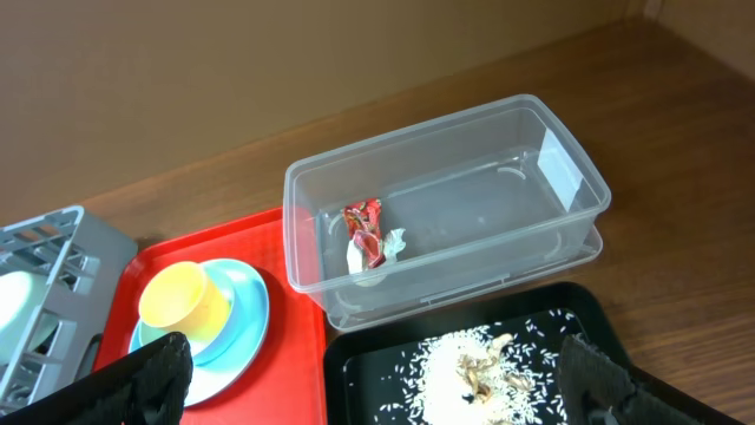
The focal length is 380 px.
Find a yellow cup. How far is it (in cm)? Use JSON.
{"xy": [184, 306], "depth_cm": 39.8}
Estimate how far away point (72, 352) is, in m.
0.448
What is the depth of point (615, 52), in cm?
61.4
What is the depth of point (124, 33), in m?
0.530
